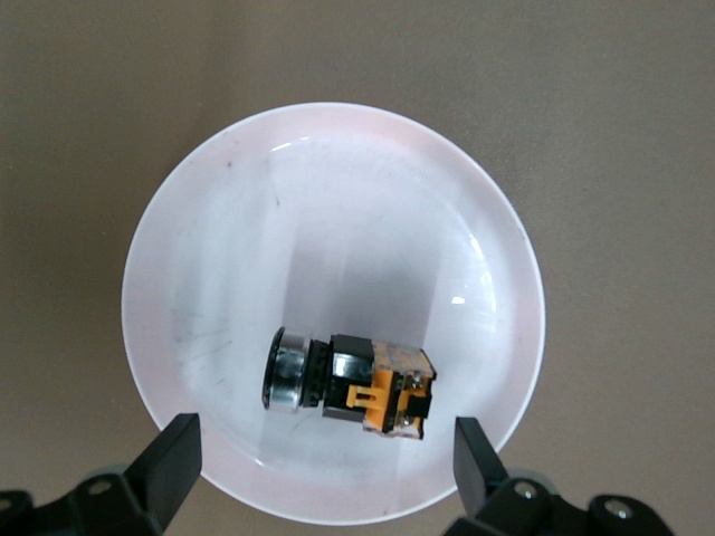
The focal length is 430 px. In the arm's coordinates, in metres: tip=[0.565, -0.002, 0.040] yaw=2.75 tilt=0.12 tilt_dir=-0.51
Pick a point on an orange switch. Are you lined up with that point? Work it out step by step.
Orange switch: pixel (352, 385)
Where the gripper would land: (335, 416)
Offset right in the image: about 0.006 m
Offset up in the image: about 0.013 m
Image right, in the arm's axes = (cos(yaw), sin(yaw)) = (cos(2.75), sin(2.75)) = (-0.924, 0.382)
Image up, in the arm's axes = (-sin(yaw), cos(yaw)) = (-0.382, -0.924)
Move = offset right * image right + offset up * image up = 0.006 * (-0.924, 0.382) + 0.013 * (-0.382, -0.924) = (-0.011, -0.010) m
New position = tip + move = (0.565, -0.002) + (-0.011, -0.010) = (0.554, -0.012) m
Length of the move = sqrt((-0.011)^2 + (-0.010)^2) = 0.015 m
Lined up (within 0.02 m)? 0.015 < 0.02, so yes
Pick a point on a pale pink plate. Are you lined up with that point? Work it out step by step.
Pale pink plate: pixel (335, 223)
Where the gripper would land: (335, 416)
Offset right in the image: about -0.005 m
Offset up in the image: about 0.077 m
Image right, in the arm's axes = (cos(yaw), sin(yaw)) = (cos(2.75), sin(2.75)) = (-0.924, 0.382)
Image up, in the arm's axes = (-sin(yaw), cos(yaw)) = (-0.382, -0.924)
Move = offset right * image right + offset up * image up = -0.005 * (-0.924, 0.382) + 0.077 * (-0.382, -0.924) = (-0.025, -0.073) m
New position = tip + move = (0.565, -0.002) + (-0.025, -0.073) = (0.540, -0.075) m
Length of the move = sqrt((-0.025)^2 + (-0.073)^2) = 0.077 m
Lined up (within 0.02 m)? 0.077 >= 0.02, so no
